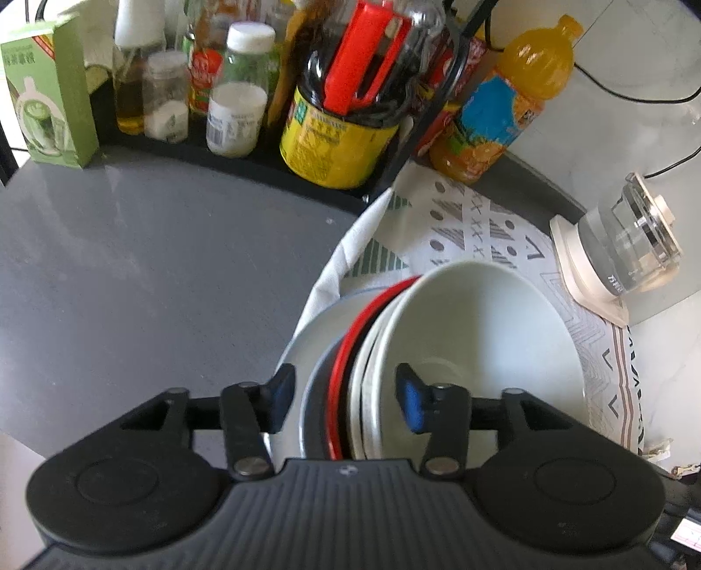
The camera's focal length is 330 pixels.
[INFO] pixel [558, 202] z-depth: 49 centimetres
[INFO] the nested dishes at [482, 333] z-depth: 20 centimetres
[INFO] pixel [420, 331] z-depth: 19 centimetres
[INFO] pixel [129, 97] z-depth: 24 centimetres
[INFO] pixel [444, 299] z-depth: 18 centimetres
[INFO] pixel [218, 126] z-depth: 27 centimetres
